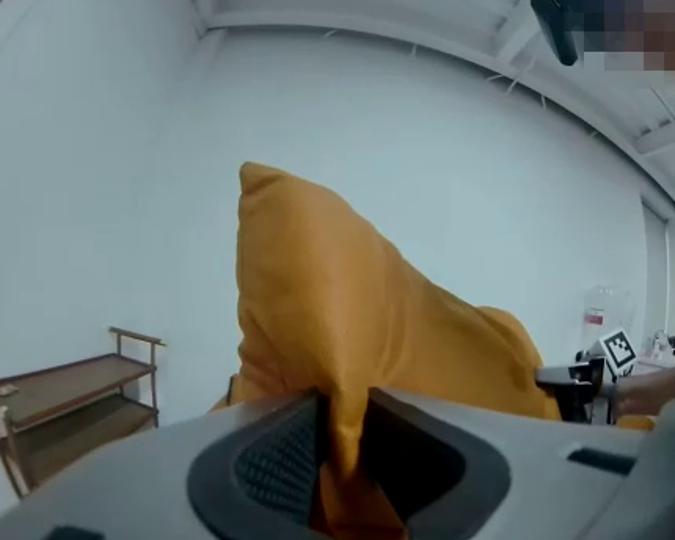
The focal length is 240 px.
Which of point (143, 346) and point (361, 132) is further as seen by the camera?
point (361, 132)

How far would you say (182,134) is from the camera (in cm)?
112.7

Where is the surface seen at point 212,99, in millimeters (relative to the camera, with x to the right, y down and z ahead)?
(-758, -1030, 1160)

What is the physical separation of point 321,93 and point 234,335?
1412mm

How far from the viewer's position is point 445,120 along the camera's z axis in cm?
123.8

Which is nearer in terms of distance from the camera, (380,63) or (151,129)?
(151,129)

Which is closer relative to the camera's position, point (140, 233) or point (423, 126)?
point (140, 233)

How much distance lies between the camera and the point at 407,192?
1.179 meters

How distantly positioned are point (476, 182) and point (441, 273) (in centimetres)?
59.8

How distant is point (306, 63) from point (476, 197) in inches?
52.55

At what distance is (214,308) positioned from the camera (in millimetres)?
1066

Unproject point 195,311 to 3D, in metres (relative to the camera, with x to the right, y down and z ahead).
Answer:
(-0.698, 0.203, 1.059)

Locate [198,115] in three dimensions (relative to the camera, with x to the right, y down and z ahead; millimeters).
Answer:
(-825, -915, 1145)

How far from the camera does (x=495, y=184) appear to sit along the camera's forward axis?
4.002 feet

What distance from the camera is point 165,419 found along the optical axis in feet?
3.251

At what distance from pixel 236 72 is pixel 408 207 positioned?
137.9 centimetres

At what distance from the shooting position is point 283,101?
46.64 inches

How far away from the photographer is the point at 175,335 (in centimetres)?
104.1

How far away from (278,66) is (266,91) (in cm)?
23.4

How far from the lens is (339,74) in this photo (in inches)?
48.17

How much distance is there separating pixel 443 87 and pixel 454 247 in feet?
3.642
